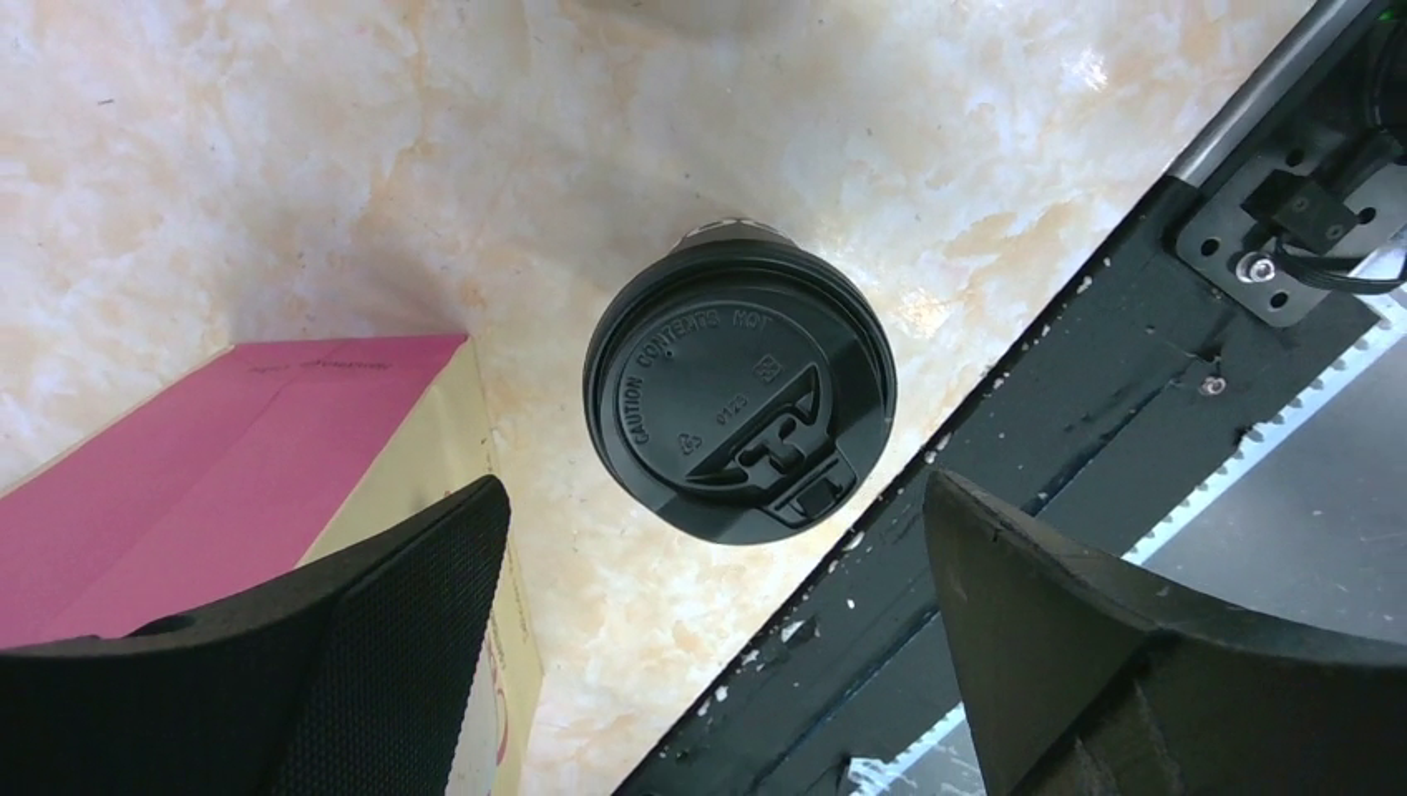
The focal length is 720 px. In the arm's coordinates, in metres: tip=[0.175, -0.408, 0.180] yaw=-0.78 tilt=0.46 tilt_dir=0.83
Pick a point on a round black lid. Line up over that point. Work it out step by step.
Round black lid: pixel (740, 360)
Going straight down, the gripper lands at: (719, 396)
Offset right in the picture: about 0.005 m
Offset up in the picture: about 0.011 m
Picture right, in the arm's axes = (cos(yaw), sin(yaw)) = (cos(-0.78), sin(-0.78)) = (0.711, -0.703)
Picture up, in the arm's axes = (-sin(yaw), cos(yaw)) = (0.703, 0.711)
Move = offset right * picture right + offset up * picture up = 0.005 * (0.711, -0.703) + 0.011 * (0.703, 0.711) = (0.011, 0.004) m
Target = tip + move = (0.175, -0.408) + (0.011, 0.004) = (0.186, -0.404) m
Distance to move = sqrt(0.011^2 + 0.004^2) = 0.012 m
Already lined up (within 0.02 m)? 0.012 < 0.02, so yes
